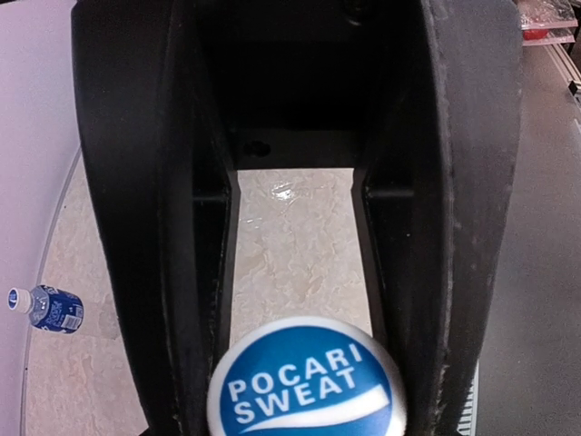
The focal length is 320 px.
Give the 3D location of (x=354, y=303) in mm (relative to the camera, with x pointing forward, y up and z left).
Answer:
(437, -120, -89)

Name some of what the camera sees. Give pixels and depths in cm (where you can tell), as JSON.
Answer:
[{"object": "blue label", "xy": [53, 309], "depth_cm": 33.4}, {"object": "round blue-and-white plastic cap", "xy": [307, 386]}]

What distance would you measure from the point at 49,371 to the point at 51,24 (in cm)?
79.7

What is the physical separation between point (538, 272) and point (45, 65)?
1.093 meters

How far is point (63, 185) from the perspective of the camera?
655 millimetres

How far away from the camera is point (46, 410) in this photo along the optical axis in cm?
42.5

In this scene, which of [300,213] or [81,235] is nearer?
[300,213]

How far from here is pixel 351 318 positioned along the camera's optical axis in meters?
0.428

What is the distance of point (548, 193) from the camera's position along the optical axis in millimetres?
443

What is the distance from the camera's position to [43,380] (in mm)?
451

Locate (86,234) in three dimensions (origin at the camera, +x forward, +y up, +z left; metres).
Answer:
(0.568, -0.033, 0.422)

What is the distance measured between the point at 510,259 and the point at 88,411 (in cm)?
75.6

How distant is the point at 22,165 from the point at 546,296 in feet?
3.384

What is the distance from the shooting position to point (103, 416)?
1.356 feet

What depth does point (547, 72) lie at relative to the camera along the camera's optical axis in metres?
0.555

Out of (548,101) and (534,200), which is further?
(548,101)

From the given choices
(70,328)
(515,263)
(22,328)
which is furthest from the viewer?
(22,328)

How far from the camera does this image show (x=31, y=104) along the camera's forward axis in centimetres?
53.0
